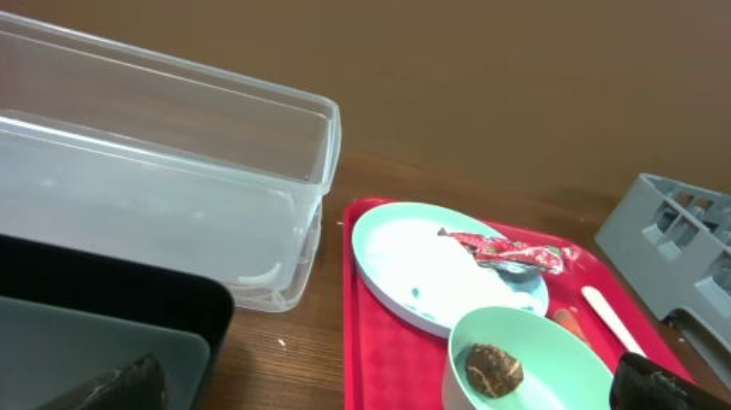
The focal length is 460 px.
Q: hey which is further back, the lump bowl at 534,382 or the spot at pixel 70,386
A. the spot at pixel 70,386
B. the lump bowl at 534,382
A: B
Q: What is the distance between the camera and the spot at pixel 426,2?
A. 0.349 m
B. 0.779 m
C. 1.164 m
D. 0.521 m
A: D
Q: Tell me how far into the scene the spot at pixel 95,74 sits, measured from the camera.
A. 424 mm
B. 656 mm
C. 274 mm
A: A
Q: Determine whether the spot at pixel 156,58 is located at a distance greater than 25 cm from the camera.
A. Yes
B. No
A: A
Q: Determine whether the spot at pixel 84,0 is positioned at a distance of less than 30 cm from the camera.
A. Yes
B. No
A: B
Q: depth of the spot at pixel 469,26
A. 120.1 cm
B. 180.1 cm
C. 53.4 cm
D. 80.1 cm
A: C
